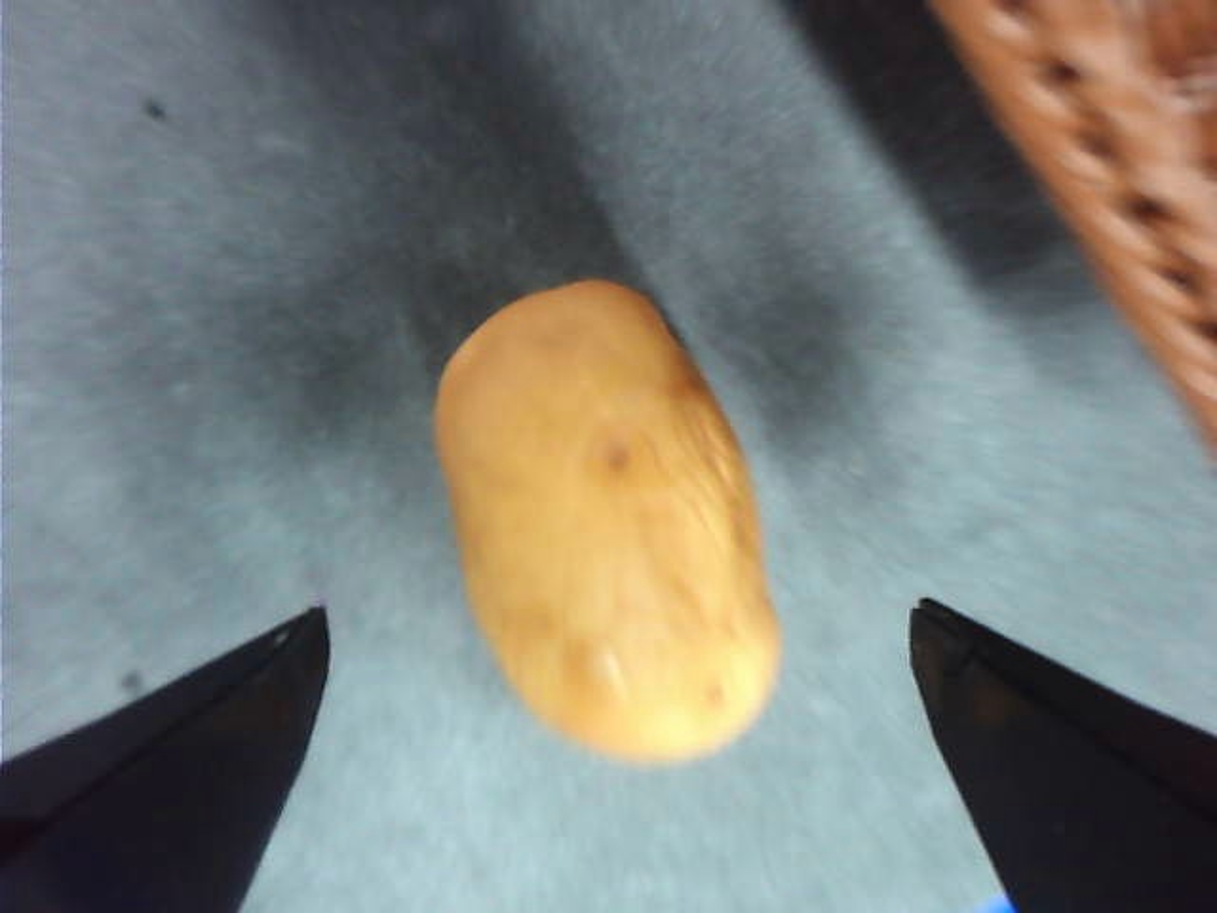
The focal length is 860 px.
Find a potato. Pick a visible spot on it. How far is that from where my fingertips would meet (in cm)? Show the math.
Where the fingertips would meet: at (622, 632), depth ~ 13.3 cm
Potato: at (605, 518), depth ~ 14.3 cm
Forward = object depth - fingertip depth = 14.3 - 13.3 = 1.0 cm
Right of the fingertips ~ -0.3 cm
Down from the fingertips ~ -1.7 cm
Total distance = sqrt(forward**2 + right**2 + down**2) = sqrt(1.0**2 + (-0.3)**2 + (-1.7)**2) = 2.0 cm
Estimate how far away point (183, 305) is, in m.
0.19
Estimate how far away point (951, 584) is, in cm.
20.4
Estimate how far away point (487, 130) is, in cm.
19.1
